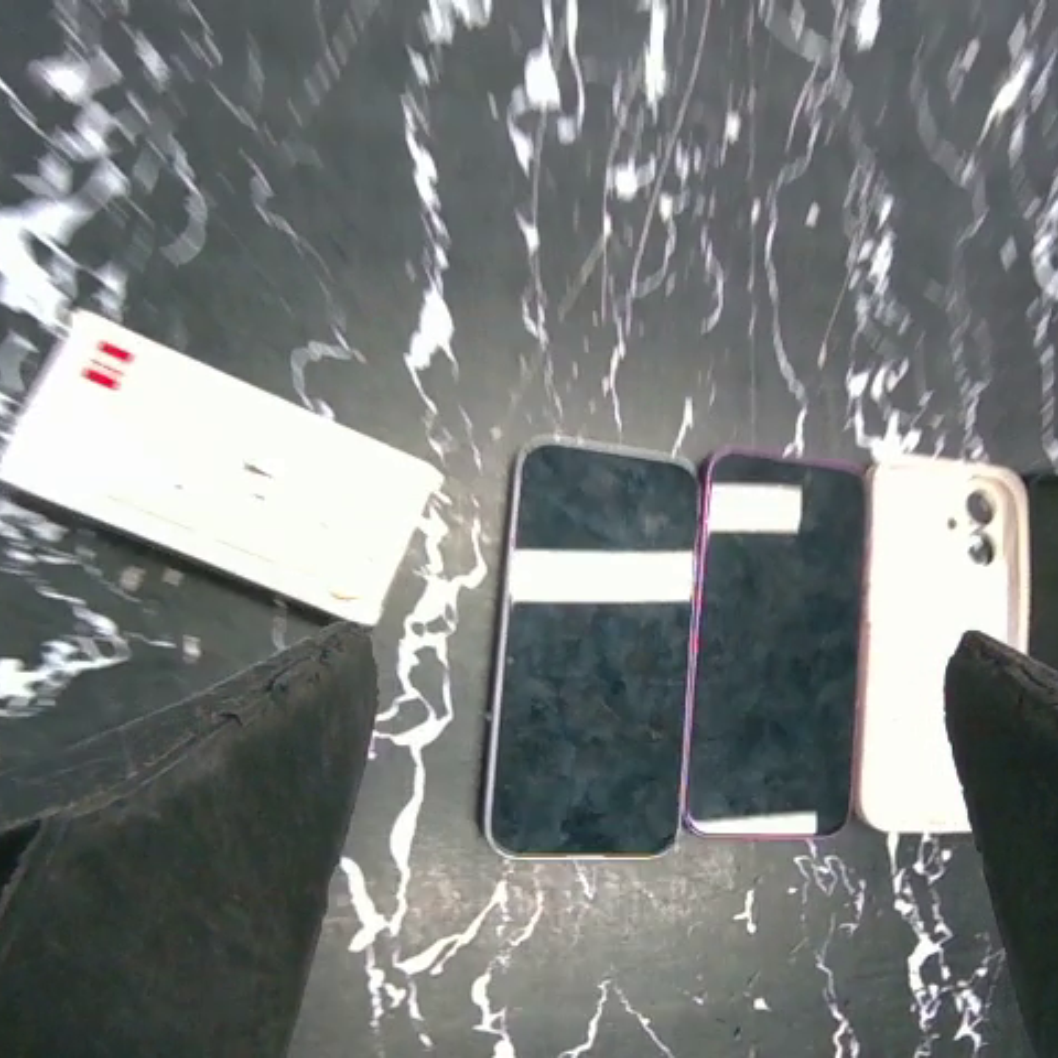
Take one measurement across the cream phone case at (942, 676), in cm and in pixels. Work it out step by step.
Actual size ≈ 15.4 cm
Edges: (936, 832), (952, 462)
Size in the image = √((952 − 936)² + (832 − 462)²) = 370 px
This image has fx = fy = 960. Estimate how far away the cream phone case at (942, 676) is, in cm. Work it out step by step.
Distance from the camera = focal length × actual size ÷ size in the image = 960 × 15.4 ÷ 370 = 40.0 cm
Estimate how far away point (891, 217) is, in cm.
41.4
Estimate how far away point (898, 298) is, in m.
0.411
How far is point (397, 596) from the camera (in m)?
0.325
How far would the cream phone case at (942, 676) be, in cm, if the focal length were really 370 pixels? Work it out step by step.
Distance from the camera = focal length × actual size ÷ size in the image = 370 × 15.4 ÷ 370 = 15.4 cm
